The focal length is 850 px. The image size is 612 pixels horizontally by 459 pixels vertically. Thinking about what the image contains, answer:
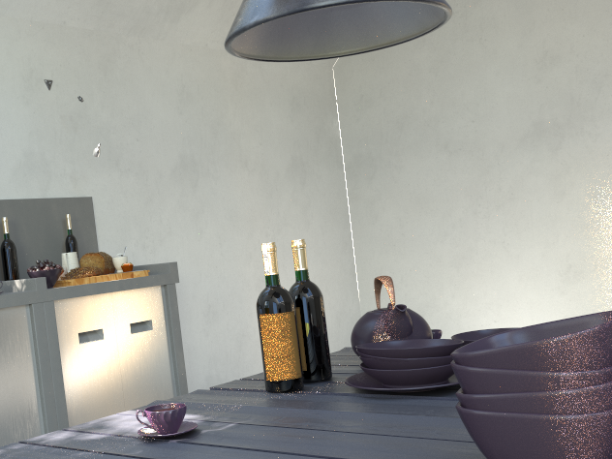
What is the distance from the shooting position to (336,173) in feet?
20.2

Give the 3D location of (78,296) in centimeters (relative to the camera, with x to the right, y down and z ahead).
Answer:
(-96, 28, 346)

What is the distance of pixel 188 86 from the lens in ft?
16.4

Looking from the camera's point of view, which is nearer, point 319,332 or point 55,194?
point 319,332

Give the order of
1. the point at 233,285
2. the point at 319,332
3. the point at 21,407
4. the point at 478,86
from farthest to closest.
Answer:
the point at 478,86, the point at 233,285, the point at 21,407, the point at 319,332

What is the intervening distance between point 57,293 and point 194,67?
82.9 inches

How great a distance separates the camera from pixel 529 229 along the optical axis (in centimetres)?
549

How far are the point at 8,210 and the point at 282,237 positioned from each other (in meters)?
2.11

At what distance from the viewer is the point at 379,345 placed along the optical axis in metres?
1.96

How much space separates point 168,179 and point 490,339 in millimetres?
3722

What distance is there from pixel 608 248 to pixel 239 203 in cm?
219

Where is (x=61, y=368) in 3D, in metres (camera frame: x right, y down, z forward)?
(-1.00, 0.57, 3.35)

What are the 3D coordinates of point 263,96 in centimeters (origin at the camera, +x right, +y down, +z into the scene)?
(-27, -87, 557)

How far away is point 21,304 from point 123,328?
0.56 m

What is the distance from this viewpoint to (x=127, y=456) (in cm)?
145

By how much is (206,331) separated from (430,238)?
181 cm

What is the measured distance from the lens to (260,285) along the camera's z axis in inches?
210

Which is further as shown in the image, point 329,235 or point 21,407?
point 329,235

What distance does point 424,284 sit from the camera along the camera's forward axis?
5.93m

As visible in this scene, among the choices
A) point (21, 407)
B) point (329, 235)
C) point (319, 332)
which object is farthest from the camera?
point (329, 235)

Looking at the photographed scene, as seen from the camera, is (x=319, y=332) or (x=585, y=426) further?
(x=319, y=332)

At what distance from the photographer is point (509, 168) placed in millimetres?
5543

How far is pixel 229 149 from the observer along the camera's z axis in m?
5.23
